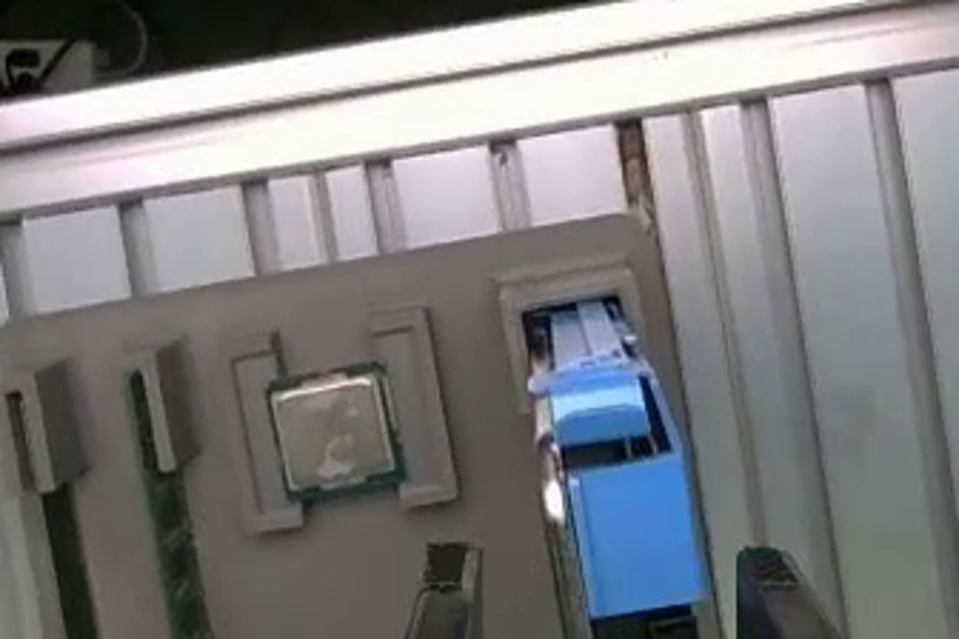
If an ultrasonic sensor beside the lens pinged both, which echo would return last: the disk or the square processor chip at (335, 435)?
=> The square processor chip.
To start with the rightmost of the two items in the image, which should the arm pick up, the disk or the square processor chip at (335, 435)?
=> The disk.
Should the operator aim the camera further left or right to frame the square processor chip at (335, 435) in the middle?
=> Left.
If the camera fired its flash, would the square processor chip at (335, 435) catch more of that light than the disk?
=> No.
